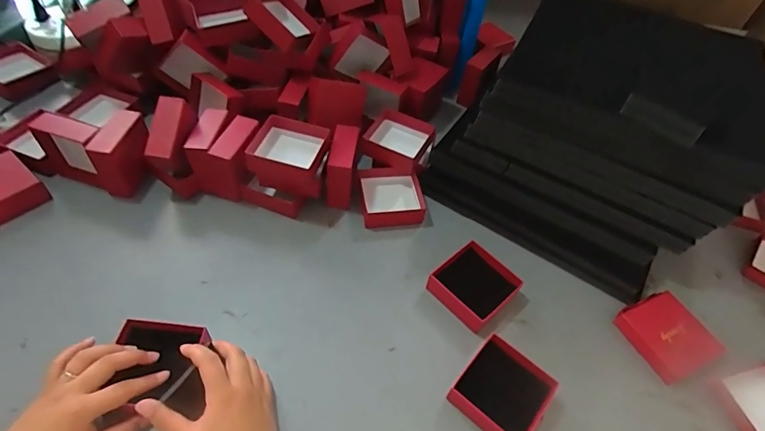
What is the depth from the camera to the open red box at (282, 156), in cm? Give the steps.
Opposite edges: (248, 145), (324, 163)
Actual size across the line of sight ≈ 11.0 cm
Apparent size = sqrt((324 - 248)^2 + (163 - 145)^2) = 78 px
Focal length ≈ 430 px
Depth = focal length * actual size / apparent size = 430 * 11.0 / 78 = 60.6 cm
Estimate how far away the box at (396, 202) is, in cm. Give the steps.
Opposite edges: (361, 201), (425, 202)
Actual size across the line of sight ≈ 9.6 cm
Apparent size = sqrt((425 - 361)^2 + (202 - 201)^2) = 64 px
Depth = focal length * actual size / apparent size = 430 * 9.6 / 64 = 64.5 cm
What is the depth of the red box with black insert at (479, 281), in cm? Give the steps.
Opposite edges: (446, 260), (500, 310)
Actual size across the line of sight ≈ 9.6 cm
Apparent size = sqrt((500 - 446)^2 + (310 - 260)^2) = 74 px
Depth = focal length * actual size / apparent size = 430 * 9.6 / 74 = 55.8 cm
